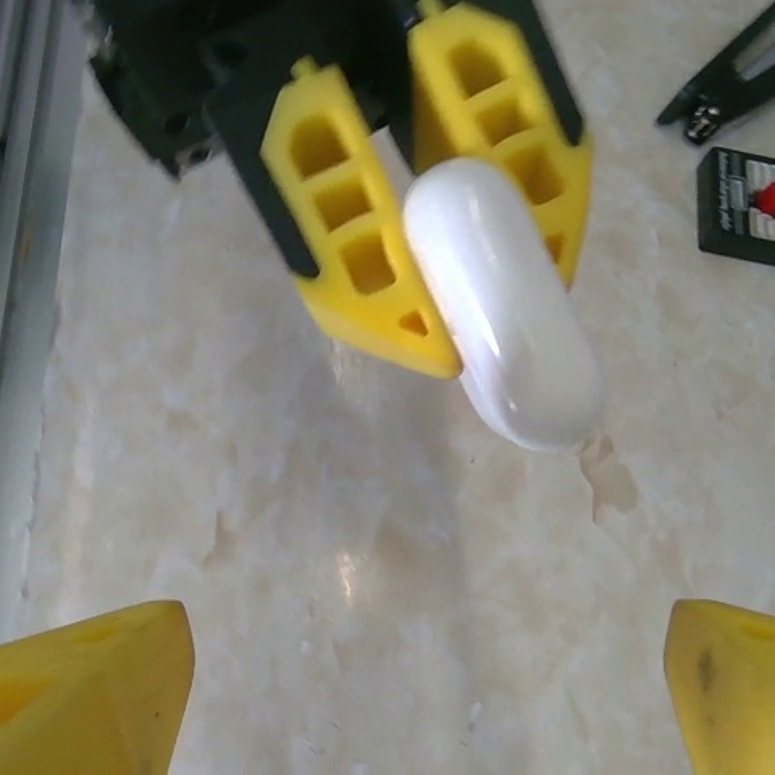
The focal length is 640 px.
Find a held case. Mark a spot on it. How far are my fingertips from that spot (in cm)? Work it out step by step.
Where the fingertips would meet: at (430, 634), depth ~ 9.3 cm
Held case: at (507, 323), depth ~ 11.2 cm
Ahead = object depth - fingertip depth = 11.2 - 9.3 = 1.9 cm
Right of the fingertips ~ 1.4 cm
Down from the fingertips ~ -4.8 cm
Distance = sqrt(ahead**2 + right**2 + down**2) = sqrt(1.9**2 + 1.4**2 + (-4.8)**2) = 5.3 cm
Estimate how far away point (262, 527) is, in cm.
29.7
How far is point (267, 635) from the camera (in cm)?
28.1
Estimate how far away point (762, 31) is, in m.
0.417
